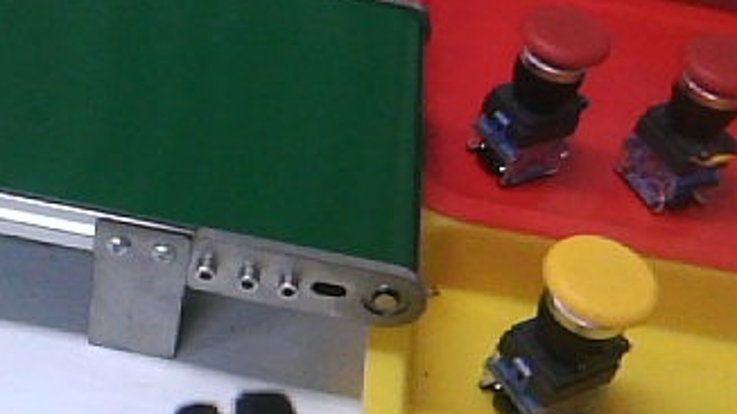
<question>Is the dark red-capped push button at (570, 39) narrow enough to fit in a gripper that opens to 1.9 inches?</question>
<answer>yes</answer>
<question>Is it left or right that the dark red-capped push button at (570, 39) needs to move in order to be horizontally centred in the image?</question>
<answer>left</answer>
